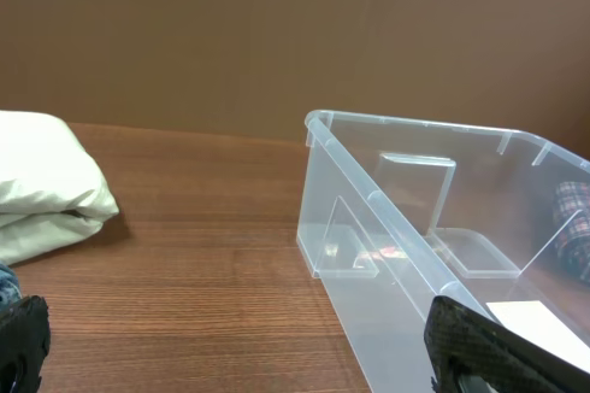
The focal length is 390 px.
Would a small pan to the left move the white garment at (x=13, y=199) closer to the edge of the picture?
no
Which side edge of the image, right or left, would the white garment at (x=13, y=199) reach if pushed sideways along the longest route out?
right
